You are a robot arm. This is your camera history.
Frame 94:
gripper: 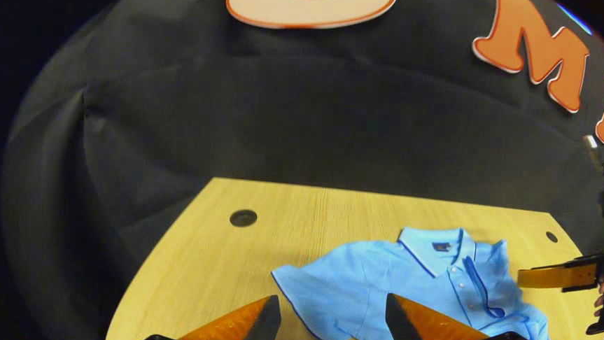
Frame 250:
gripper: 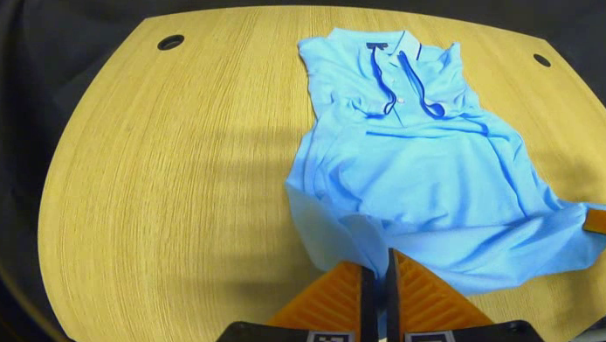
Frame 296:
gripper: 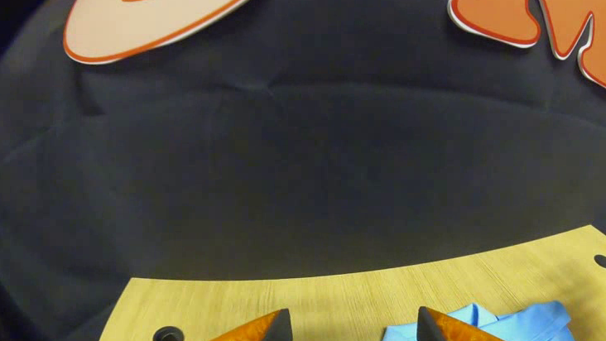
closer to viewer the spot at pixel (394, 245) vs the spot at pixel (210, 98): the spot at pixel (210, 98)
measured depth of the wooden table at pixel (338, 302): 34.0 cm
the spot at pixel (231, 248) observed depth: 34.8 cm
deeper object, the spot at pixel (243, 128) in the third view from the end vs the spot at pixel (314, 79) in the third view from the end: the spot at pixel (243, 128) in the third view from the end
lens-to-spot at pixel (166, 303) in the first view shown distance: 22.3 cm
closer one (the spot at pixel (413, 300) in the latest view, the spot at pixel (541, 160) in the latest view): the spot at pixel (541, 160) in the latest view
